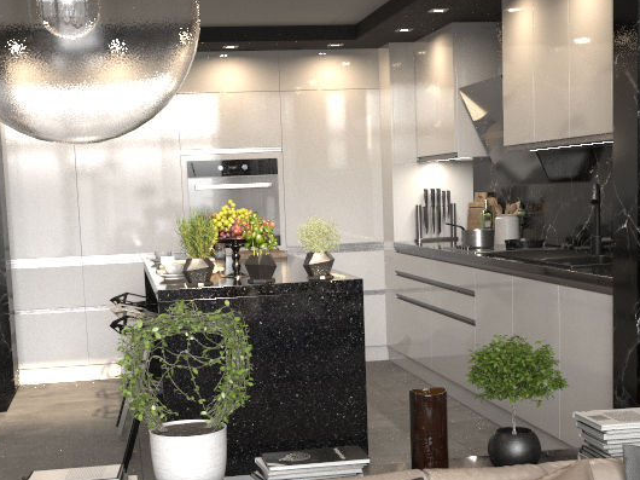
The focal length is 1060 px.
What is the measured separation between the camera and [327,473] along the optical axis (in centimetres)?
292

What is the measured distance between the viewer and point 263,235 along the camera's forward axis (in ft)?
16.5

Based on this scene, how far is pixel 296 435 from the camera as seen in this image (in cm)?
464

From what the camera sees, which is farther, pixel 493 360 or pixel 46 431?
pixel 46 431

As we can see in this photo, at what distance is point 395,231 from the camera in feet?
25.1

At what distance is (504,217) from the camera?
22.2ft

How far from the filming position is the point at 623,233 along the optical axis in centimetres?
415

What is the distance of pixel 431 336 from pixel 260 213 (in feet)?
5.55

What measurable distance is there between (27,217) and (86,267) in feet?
1.77

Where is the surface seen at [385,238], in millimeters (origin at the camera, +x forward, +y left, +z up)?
(7872, -487, 3)

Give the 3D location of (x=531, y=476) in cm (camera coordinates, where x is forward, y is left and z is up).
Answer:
(272, -55, -62)

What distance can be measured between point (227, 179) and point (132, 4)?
680 centimetres

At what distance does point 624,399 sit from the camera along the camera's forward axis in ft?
13.7

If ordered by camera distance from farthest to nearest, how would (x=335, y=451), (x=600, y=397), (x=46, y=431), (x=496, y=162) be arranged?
1. (x=496, y=162)
2. (x=46, y=431)
3. (x=600, y=397)
4. (x=335, y=451)

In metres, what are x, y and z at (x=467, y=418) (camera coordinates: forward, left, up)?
(5.88, -0.83, -1.00)

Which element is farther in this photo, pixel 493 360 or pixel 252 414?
pixel 252 414

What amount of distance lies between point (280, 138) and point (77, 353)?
2136 millimetres

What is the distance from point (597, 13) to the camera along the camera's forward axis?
4785 mm

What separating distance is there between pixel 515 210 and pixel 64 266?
3.16 m

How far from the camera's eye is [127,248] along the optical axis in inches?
298

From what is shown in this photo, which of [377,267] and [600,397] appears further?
[377,267]

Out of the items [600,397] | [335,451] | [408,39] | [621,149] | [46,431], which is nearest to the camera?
[335,451]

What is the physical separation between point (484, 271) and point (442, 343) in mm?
941
